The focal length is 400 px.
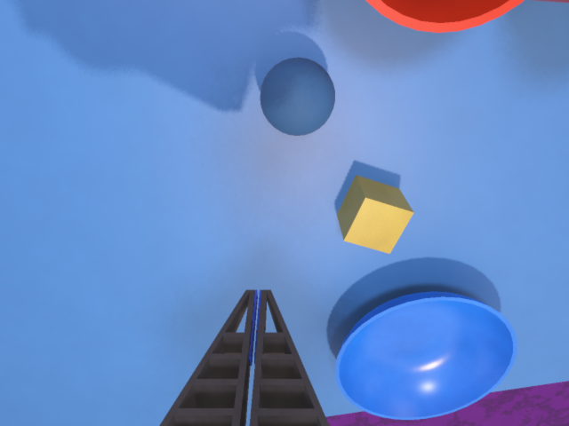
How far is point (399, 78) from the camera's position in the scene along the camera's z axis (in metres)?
0.229

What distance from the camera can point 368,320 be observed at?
277mm

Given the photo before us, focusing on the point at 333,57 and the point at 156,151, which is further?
the point at 156,151

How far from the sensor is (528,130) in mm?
246

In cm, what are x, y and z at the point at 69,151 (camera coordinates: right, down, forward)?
(-13.1, -3.8, 24.6)

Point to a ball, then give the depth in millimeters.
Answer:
(297, 96), 194 millimeters

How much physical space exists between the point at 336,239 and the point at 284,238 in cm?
3.7

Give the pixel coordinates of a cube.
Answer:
(373,215)

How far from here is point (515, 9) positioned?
213mm

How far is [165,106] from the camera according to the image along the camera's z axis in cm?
23.4

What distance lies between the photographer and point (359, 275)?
300mm

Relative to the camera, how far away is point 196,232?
0.277 m

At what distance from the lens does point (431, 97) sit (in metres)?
0.235

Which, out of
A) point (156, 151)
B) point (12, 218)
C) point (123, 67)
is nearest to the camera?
point (123, 67)

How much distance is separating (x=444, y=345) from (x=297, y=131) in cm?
23.6

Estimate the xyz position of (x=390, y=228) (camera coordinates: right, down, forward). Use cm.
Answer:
(6.4, 0.9, 24.2)

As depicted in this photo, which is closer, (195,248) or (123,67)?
(123,67)

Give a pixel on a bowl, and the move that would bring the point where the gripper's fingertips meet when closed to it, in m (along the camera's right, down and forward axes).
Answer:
(425, 356), offset (0.130, 0.090, 0.184)

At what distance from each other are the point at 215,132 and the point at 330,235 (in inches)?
4.16

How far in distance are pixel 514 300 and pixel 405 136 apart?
17.3cm
